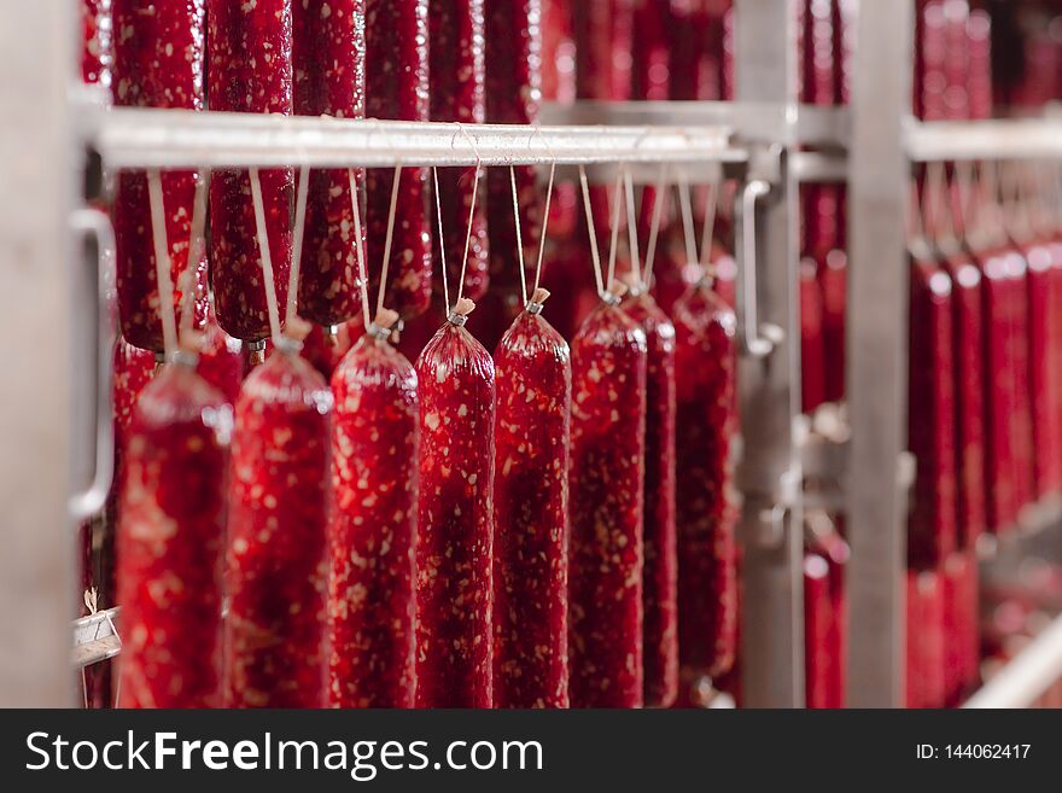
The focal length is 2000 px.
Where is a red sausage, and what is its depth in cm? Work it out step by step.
Pixel: (659, 508)
Edges: (648, 295), (663, 704)
Span in pixels = √((663 - 648)² + (704 - 295)²) = 409 px
Actual span ≈ 36.8 cm
Distance = focal length × actual span / span in pixels = 2000 × 36.8 / 409 = 180.0 cm
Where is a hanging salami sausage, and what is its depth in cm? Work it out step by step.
Pixel: (530, 514)
Edges: (530, 706), (537, 290)
Span in pixels = √((537 - 530)² + (706 - 290)²) = 416 px
Actual span ≈ 34.0 cm
Distance = focal length × actual span / span in pixels = 2000 × 34.0 / 416 = 163.5 cm
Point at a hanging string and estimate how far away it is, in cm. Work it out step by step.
Pixel: (162, 263)
Edges: (152, 169), (171, 357)
Span in pixels = √((171 - 152)² + (357 - 169)²) = 189 px
Actual span ≈ 12.8 cm
Distance = focal length × actual span / span in pixels = 2000 × 12.8 / 189 = 135.4 cm
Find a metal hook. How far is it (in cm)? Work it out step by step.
Pixel: (748, 277)
Edges: (747, 182), (757, 357)
Span in pixels = √((757 - 747)² + (357 - 182)²) = 175 px
Actual span ≈ 17.8 cm
Distance = focal length × actual span / span in pixels = 2000 × 17.8 / 175 = 203.4 cm
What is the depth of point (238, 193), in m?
1.51
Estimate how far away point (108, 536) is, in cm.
166.2
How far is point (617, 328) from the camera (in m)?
1.70
